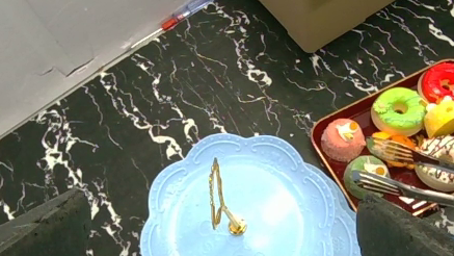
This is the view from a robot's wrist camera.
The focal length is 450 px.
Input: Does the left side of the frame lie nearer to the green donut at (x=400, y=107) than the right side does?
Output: No.
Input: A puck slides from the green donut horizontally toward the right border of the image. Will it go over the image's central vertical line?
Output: No.
